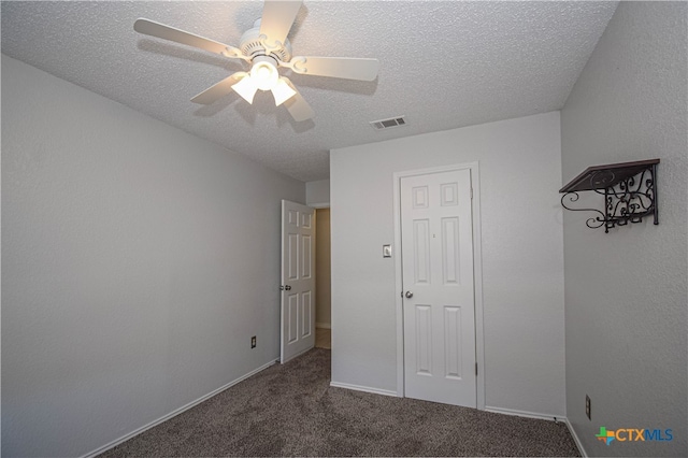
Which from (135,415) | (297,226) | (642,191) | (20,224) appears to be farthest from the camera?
(297,226)

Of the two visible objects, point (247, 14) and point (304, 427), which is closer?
point (247, 14)

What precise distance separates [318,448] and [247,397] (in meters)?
1.05

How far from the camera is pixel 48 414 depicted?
188cm

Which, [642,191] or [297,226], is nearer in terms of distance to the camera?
[642,191]

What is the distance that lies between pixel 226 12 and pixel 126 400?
259cm

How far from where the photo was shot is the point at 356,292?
124 inches

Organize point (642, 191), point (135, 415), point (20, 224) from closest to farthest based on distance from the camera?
point (642, 191) → point (20, 224) → point (135, 415)

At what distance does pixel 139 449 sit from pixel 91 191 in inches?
70.0

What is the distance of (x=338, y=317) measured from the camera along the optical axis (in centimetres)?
321

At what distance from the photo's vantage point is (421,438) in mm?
2254

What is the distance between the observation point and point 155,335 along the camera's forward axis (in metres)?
2.50

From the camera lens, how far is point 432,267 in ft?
9.36

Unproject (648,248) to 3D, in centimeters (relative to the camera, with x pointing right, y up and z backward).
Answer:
(119, -8, -124)

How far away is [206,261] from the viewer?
9.84 ft

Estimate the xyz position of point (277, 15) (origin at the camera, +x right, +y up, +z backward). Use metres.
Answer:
(-0.24, 0.78, -1.16)

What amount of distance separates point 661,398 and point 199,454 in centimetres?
248

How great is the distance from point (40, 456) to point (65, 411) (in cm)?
23

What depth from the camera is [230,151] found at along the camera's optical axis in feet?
11.0

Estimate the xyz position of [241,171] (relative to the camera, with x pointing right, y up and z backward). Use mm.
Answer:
(-1126, 631, -3475)

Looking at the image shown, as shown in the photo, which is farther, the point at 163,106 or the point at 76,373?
the point at 163,106

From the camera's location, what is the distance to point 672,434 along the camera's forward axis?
1.10 meters

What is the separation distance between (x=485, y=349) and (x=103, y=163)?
323 cm
